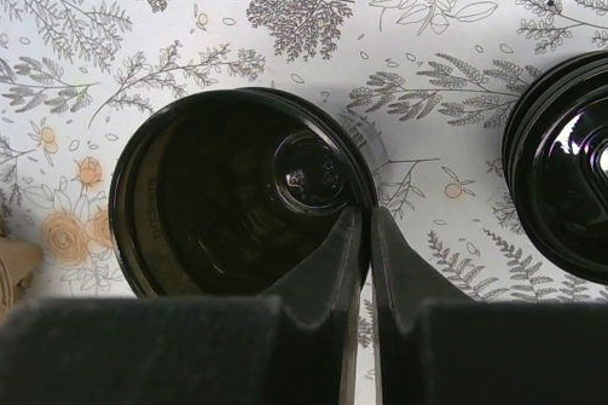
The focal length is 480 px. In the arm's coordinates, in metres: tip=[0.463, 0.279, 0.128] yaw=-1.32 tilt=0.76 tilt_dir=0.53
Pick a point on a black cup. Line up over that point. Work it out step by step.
Black cup: at (235, 180)
Spot straight below the gripper: (421, 165)
Error right in the image ≈ -0.069 m
Error up in the image ≈ 0.002 m
Image right, in the arm's axes = (cos(yaw), sin(yaw)) = (cos(-1.32), sin(-1.32)) = (0.248, -0.969)
Image up, in the arm's axes = (-sin(yaw), cos(yaw)) = (0.969, 0.248)
Move = error right × image right + error up × image up = -0.069 × (0.248, -0.969) + 0.002 × (0.969, 0.248) = (-0.015, 0.067) m
New position = tip + move = (0.463, 0.279) + (-0.015, 0.067) = (0.448, 0.346) m
Distance to move = √((-0.015)² + 0.067²) = 0.069 m
Already lined up (within 0.02 m)? 0.069 ≥ 0.02, so no
